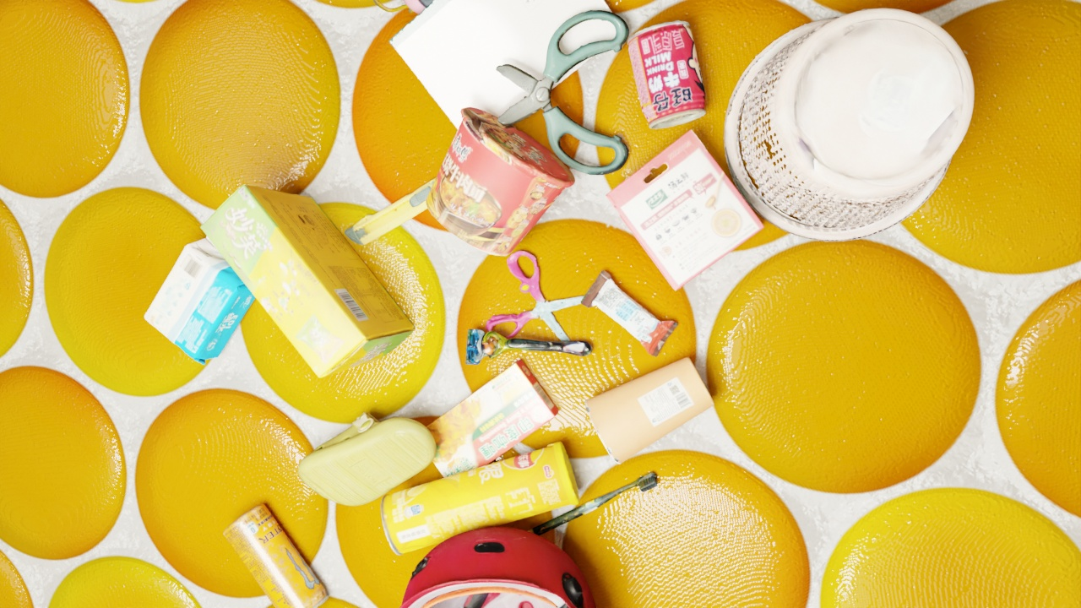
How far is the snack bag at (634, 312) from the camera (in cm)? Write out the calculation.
Edges: (591, 286), (666, 340)
True size across the view: about 10.2 cm
Apparent size = sqrt((666 - 591)^2 + (340 - 286)^2) = 92 px
Focal length: about 770 px
Depth = focal length * true size / apparent size = 770 * 10.2 / 92 = 85.4 cm
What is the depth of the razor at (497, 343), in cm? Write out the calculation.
Edges: (465, 347), (591, 347)
True size across the view: about 14.1 cm
Apparent size = 591 - 465 = 126 px
Depth = focal length * true size / apparent size = 770 * 14.1 / 126 = 86.2 cm
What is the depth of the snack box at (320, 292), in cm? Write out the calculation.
Edges: (238, 187), (373, 357)
True size across the view: about 23.9 cm
Apparent size = sqrt((373 - 238)^2 + (357 - 187)^2) = 217 px
Depth = focal length * true size / apparent size = 770 * 23.9 / 217 = 84.8 cm
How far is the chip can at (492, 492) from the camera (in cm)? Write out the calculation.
Edges: (382, 526), (572, 470)
True size across the view: about 22.2 cm
Apparent size = sqrt((572 - 382)^2 + (526 - 470)^2) = 198 px
Depth = focal length * true size / apparent size = 770 * 22.2 / 198 = 86.3 cm
